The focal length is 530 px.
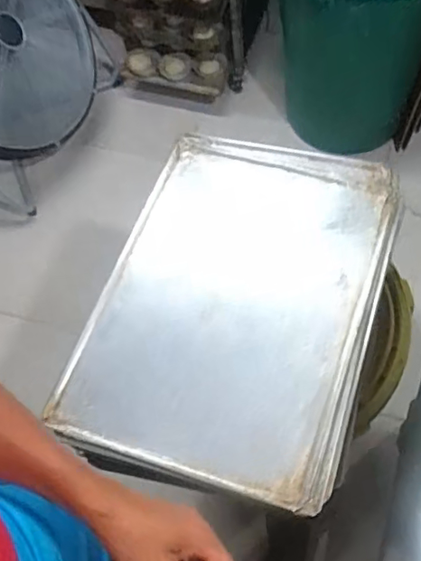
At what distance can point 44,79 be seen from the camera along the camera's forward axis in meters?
1.624

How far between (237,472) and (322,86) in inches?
48.55

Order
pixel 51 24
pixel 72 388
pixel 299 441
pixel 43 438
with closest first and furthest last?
1. pixel 43 438
2. pixel 299 441
3. pixel 72 388
4. pixel 51 24

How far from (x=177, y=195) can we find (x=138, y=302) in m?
0.179

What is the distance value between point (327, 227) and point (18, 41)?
3.797 ft

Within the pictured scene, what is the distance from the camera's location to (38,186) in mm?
1712

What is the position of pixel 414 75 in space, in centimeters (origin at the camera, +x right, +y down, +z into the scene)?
(54.1, -53.1, 145.1)

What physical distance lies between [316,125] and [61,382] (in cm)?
123.5

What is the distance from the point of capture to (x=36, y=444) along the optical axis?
0.422 metres

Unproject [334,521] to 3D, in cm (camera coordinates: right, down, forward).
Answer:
(28.3, 55.1, 113.7)

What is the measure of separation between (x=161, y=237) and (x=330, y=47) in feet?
2.897

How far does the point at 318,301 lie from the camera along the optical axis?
2.255ft

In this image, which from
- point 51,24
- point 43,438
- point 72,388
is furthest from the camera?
point 51,24

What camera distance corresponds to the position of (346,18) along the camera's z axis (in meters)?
1.312

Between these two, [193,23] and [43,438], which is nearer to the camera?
[43,438]

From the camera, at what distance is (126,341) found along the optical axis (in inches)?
27.70

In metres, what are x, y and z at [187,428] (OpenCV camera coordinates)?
(-0.027, 0.181, 0.635)

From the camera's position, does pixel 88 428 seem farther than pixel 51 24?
No

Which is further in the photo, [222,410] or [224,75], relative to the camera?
[224,75]

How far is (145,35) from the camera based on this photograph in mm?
1707

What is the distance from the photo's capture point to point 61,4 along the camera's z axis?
1547 millimetres

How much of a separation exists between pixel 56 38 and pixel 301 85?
666 mm

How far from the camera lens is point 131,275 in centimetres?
74.9
